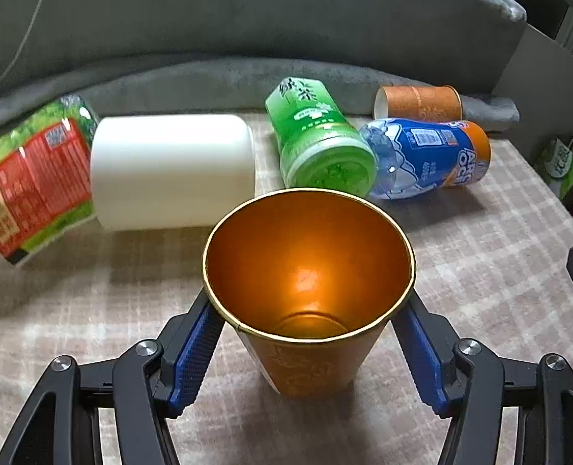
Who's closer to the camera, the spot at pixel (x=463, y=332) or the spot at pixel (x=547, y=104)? The spot at pixel (x=463, y=332).
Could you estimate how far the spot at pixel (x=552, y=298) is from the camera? 7.9 inches.
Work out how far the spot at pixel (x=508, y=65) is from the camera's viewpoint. 13.6 inches.
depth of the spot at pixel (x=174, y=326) 3.5 inches.
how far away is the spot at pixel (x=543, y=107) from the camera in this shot 16.7 inches.
